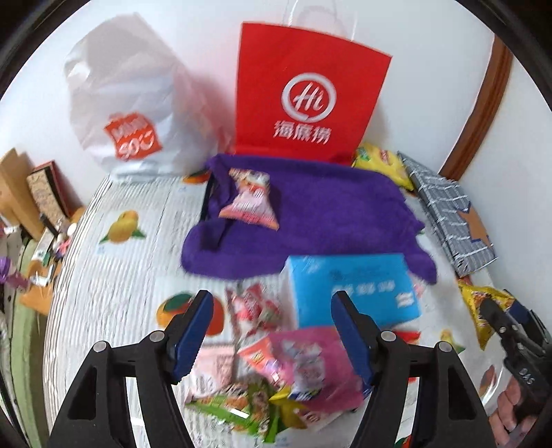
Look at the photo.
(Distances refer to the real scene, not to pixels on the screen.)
Can you measure the point at 137,288 to the point at 131,286? 10 mm
How much more depth does the point at 370,116 have than the point at 137,288? 65 mm
Which is nearer to the camera, would you say: the point at 422,139 or the point at 131,286? The point at 131,286
The point at 382,243 is how far from the camera? 314 mm
Can you measure the point at 256,188 to the point at 422,139? 538 mm
